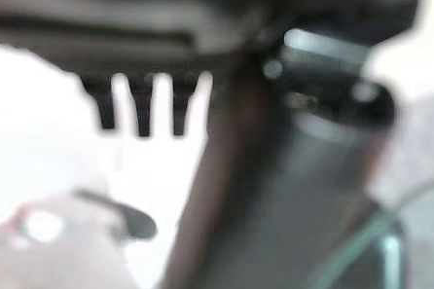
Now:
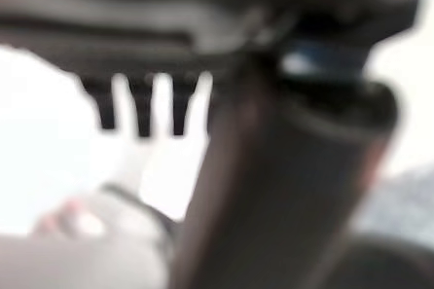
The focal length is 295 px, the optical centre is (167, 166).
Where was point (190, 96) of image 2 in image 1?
on the gripper
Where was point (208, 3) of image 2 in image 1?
on the gripper
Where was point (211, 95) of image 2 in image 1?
on the gripper
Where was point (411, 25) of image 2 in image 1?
on the gripper
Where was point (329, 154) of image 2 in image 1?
on the gripper
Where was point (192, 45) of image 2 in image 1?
on the gripper
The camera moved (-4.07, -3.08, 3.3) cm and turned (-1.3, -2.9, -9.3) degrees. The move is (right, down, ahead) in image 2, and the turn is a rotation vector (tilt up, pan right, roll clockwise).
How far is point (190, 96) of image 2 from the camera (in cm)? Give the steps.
In image 1: it moves with the camera, so can't triangulate
Depth ≈ 15.9 cm
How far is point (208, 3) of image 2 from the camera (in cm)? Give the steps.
In image 1: it moves with the camera, so can't triangulate
Depth ≈ 4.4 cm
